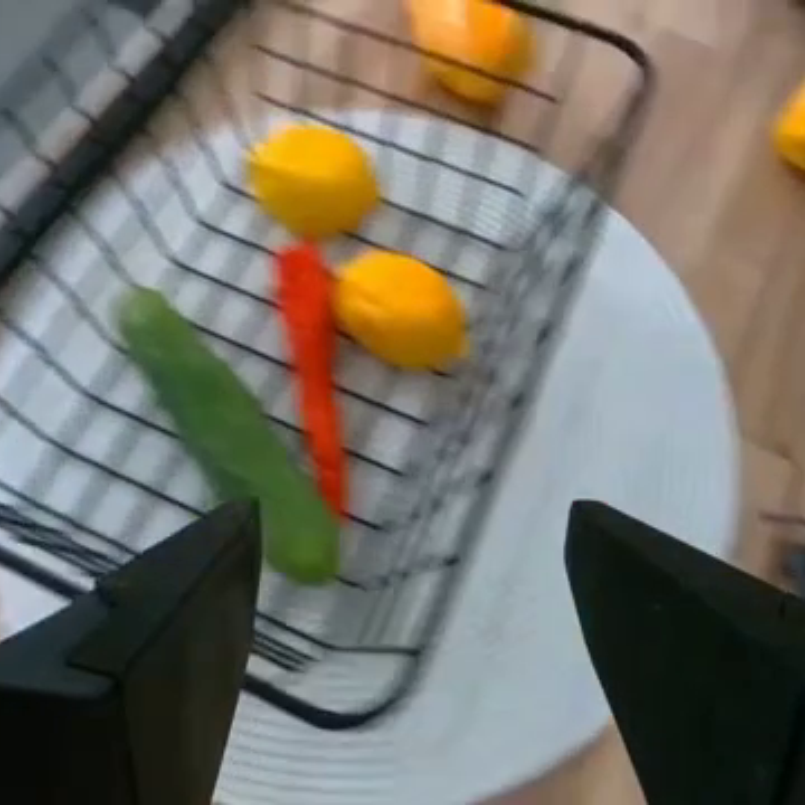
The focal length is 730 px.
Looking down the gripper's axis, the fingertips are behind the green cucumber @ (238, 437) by 8 inches.
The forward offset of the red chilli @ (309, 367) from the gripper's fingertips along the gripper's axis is 9 inches.
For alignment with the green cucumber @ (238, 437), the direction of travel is left.
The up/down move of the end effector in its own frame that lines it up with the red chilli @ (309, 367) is 2 inches down.
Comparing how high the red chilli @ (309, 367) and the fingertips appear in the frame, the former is higher.
